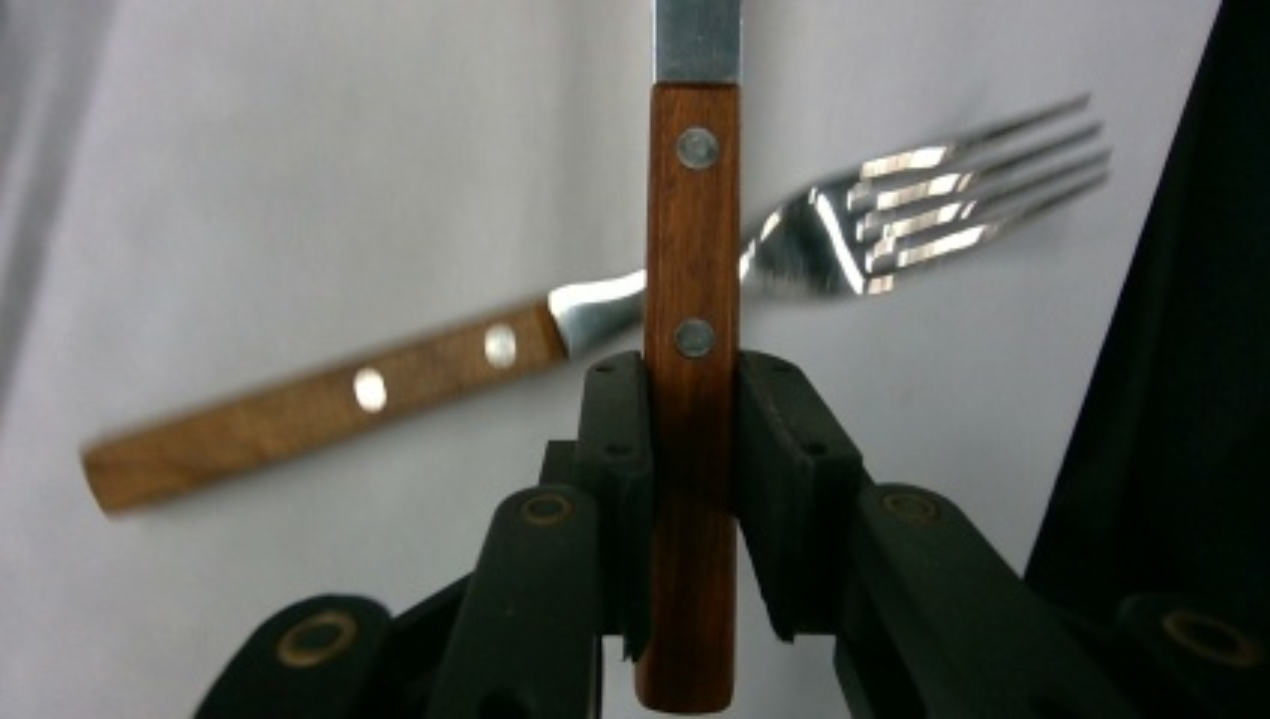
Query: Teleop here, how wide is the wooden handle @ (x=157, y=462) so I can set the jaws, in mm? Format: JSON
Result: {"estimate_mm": 14}
